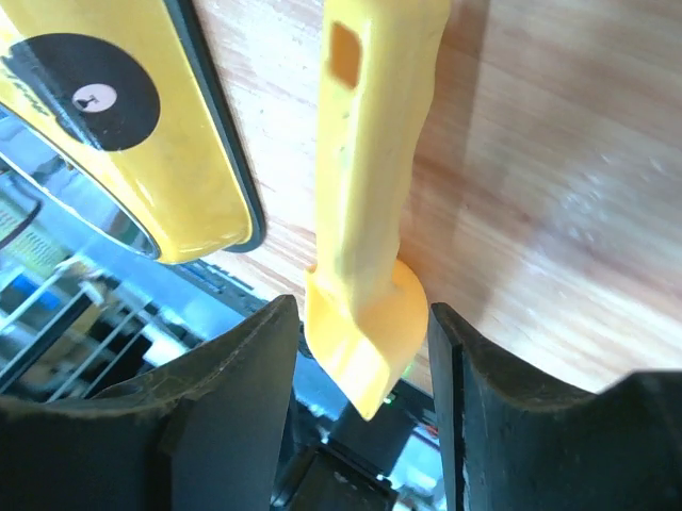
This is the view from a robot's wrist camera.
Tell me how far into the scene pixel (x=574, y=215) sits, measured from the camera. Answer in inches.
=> 5.0
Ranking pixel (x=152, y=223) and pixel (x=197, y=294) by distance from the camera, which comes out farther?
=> pixel (x=197, y=294)
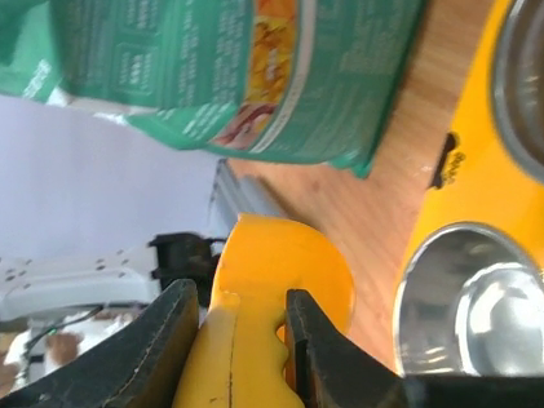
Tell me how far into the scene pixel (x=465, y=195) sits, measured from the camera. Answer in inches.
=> 13.0
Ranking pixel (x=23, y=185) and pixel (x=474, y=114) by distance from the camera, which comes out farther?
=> pixel (x=23, y=185)
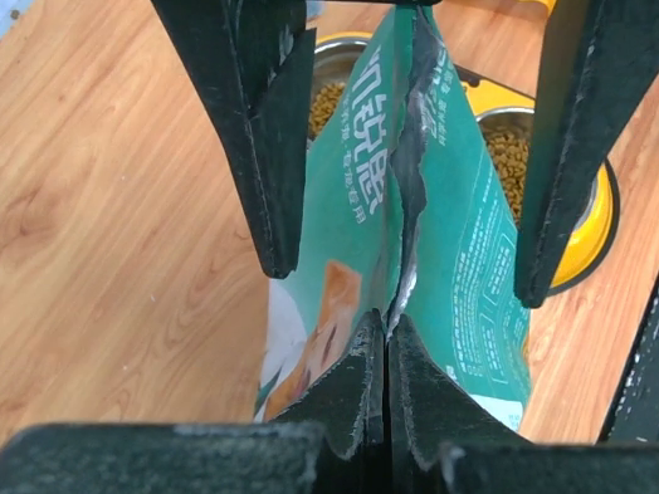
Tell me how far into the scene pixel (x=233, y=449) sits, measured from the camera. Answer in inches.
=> 1.4
